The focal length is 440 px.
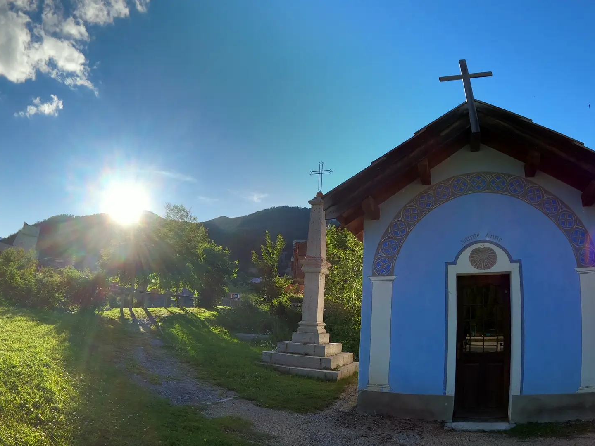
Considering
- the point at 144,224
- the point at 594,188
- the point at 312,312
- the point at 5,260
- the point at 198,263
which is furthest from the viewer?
the point at 198,263

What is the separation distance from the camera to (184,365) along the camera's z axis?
1039 cm

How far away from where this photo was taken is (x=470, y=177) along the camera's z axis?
717cm

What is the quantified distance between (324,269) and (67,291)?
8399 mm

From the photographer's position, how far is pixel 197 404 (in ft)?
23.6

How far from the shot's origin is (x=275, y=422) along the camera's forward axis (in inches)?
261

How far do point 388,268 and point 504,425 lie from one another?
2819 millimetres

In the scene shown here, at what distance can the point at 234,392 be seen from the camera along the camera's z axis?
846 centimetres

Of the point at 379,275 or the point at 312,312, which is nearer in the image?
the point at 379,275

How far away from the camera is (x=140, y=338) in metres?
12.7

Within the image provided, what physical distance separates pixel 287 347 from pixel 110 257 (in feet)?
41.8

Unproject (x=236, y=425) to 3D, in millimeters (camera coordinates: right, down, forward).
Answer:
(-841, 2788, 6014)

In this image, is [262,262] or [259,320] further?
[262,262]

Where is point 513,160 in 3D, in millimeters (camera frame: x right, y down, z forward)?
(3533, -1027, 7047)

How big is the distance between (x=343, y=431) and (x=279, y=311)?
1496cm

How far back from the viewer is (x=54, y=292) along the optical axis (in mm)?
14342

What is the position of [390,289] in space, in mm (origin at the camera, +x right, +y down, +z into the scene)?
(1514, 1088, 7076)

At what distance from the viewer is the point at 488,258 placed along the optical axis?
6.80m

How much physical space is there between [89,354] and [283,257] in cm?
5089

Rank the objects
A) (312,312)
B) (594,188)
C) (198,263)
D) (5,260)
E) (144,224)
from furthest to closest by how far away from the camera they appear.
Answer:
(198,263), (144,224), (5,260), (312,312), (594,188)

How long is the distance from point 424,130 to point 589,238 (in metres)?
2.98

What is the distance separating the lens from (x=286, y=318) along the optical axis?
20529 millimetres
